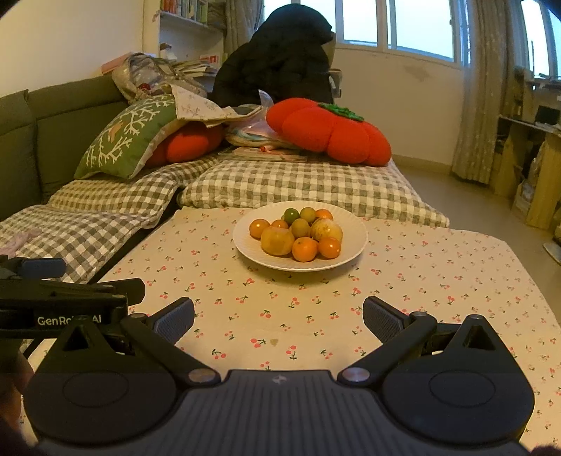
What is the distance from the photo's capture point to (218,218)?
52.7 cm

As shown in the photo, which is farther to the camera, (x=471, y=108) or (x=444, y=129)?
(x=444, y=129)

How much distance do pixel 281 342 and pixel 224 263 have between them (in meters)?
0.176

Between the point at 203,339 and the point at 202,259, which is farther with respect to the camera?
the point at 202,259

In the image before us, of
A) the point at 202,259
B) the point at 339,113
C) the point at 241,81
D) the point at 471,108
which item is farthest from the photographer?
the point at 471,108

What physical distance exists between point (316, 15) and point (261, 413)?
167.0cm

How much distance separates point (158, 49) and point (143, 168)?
116.6 centimetres

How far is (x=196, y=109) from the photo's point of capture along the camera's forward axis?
0.661 m

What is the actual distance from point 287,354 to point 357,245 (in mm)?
194

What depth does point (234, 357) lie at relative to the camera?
0.862 ft

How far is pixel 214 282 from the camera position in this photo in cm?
37.0

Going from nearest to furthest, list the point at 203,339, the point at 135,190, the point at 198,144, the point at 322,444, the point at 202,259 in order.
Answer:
1. the point at 322,444
2. the point at 203,339
3. the point at 202,259
4. the point at 135,190
5. the point at 198,144

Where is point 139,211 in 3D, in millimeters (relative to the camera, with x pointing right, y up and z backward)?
(-302, 58, -507)

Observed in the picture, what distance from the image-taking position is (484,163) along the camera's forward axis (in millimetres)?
1688

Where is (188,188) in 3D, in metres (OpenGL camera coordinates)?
(-0.211, 0.117, -0.580)

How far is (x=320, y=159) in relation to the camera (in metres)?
0.673

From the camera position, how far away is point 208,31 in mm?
1652

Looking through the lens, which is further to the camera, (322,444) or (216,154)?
(216,154)

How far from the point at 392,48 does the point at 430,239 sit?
2234 millimetres

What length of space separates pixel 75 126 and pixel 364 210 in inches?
39.98

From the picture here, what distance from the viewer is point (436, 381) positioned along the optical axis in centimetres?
4.7

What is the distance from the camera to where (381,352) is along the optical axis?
0.065 meters

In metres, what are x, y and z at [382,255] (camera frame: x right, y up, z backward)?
(0.177, -0.030, -0.421)
